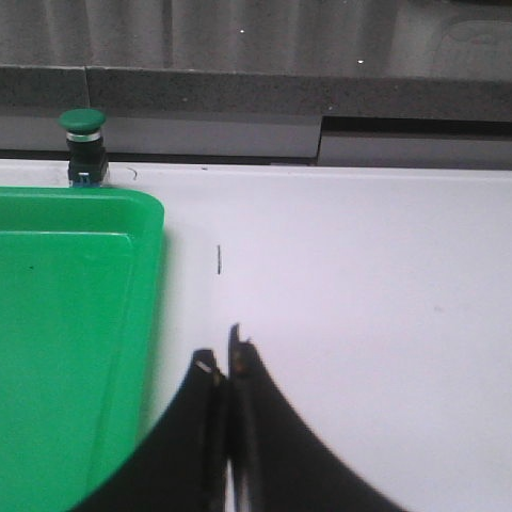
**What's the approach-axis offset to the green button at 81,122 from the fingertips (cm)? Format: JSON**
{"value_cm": 33.1}

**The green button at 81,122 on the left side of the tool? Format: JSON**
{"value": true}

